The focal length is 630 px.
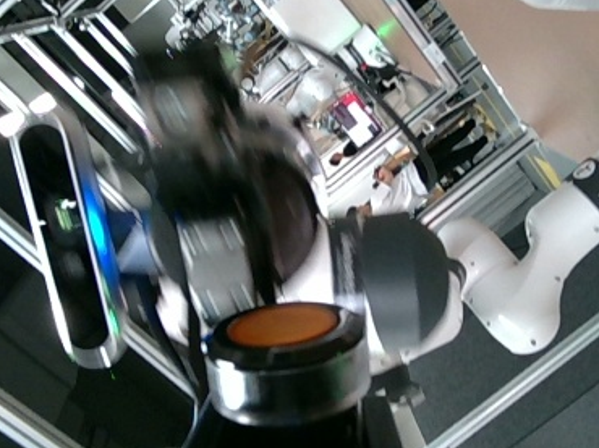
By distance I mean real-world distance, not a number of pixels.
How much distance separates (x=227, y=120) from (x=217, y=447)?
0.460 feet

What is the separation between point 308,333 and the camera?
0.139 meters

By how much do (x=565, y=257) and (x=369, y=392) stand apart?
1.896 ft

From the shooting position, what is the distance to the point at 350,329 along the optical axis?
14.0 centimetres

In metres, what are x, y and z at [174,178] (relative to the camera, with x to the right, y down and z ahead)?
(-0.046, -0.017, 0.238)

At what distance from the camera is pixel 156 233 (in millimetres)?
250

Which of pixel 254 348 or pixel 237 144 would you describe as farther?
pixel 237 144

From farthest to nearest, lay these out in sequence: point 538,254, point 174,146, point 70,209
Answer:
point 538,254 → point 70,209 → point 174,146

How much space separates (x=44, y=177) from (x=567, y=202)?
84.8 cm

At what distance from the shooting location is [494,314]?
91.8 cm

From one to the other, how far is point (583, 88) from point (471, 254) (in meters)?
0.367

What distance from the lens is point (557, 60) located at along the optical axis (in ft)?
3.483

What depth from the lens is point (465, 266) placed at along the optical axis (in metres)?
0.975

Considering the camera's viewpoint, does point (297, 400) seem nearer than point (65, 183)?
Yes

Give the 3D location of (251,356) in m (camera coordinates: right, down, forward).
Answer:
(-0.010, 0.027, 0.130)

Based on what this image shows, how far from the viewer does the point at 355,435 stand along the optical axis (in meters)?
0.135

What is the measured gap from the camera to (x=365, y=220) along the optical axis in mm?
332

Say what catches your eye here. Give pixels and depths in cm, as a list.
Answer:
- orange switch (287,332): 14.2 cm
